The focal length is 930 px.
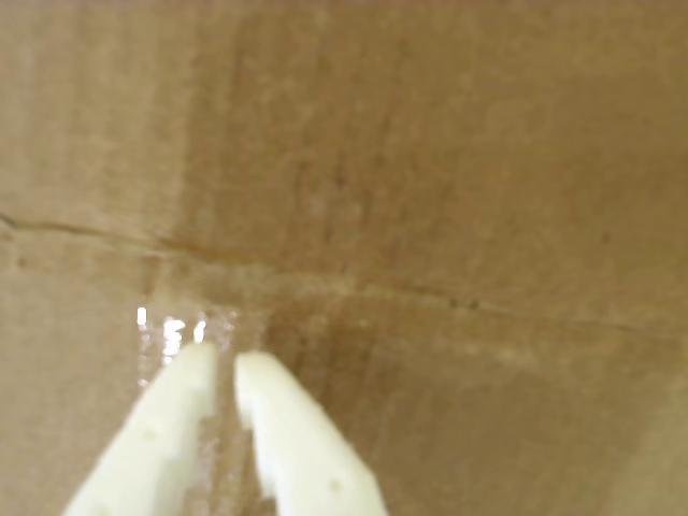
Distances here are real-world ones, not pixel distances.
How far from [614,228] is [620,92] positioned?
0.016 meters

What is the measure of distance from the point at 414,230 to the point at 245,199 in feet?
0.064

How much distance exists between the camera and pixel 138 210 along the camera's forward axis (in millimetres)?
101

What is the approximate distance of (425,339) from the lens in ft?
0.357

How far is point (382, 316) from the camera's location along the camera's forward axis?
4.22 inches

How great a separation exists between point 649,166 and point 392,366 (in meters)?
0.038

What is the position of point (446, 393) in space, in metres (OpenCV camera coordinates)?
(0.013, 0.018, 0.112)

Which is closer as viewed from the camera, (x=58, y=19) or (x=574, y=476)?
(x=58, y=19)

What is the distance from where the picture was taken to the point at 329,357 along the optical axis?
4.27 inches

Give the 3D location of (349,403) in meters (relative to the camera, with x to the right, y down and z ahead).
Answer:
(0.001, 0.019, 0.111)

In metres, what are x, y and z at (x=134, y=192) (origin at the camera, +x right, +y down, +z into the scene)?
(-0.023, -0.006, 0.100)

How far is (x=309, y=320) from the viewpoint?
4.19 inches

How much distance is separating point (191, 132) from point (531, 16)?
0.039 metres

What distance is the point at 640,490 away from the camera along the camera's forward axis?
0.122m

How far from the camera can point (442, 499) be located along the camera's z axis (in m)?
0.118

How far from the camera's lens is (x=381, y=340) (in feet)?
0.355

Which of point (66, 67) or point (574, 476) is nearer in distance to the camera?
point (66, 67)

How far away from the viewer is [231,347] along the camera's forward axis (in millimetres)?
107

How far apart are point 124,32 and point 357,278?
0.122ft
